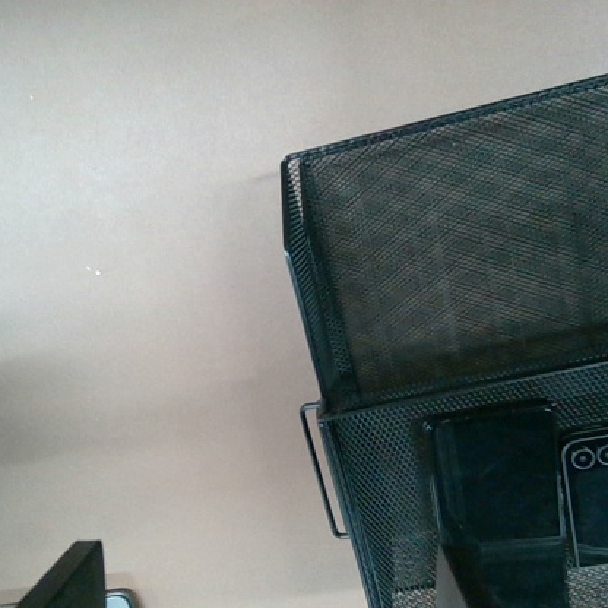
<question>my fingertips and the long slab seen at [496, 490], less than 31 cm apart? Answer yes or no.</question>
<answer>yes</answer>
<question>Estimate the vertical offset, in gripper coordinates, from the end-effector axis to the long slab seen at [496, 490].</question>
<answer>3.4 cm down</answer>
